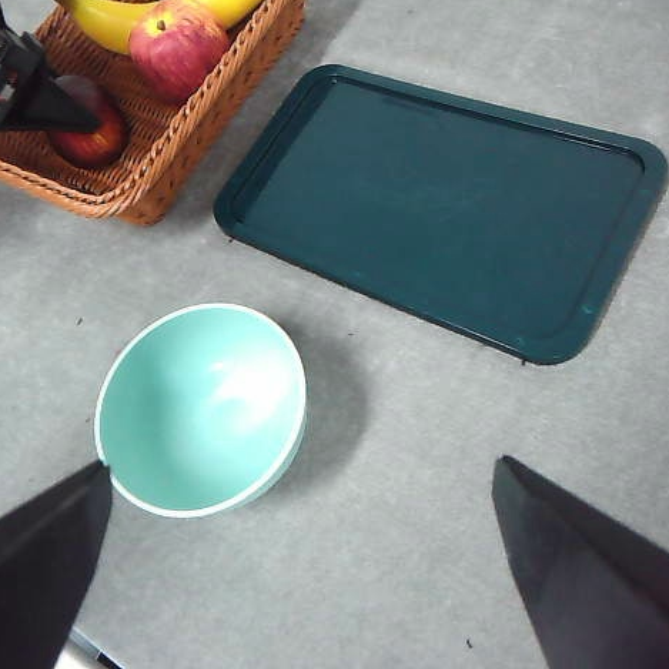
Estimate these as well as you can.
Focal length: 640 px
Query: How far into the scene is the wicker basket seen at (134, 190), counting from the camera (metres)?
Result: Close to 0.418 metres.
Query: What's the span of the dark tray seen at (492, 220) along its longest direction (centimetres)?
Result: I'd guess 26.8 centimetres.
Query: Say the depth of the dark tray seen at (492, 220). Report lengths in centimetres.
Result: Roughly 40.7 centimetres.
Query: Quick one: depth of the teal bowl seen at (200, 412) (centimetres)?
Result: Its depth is about 40.2 centimetres.
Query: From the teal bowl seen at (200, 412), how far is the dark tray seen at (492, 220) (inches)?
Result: Somewhere around 8.7 inches.
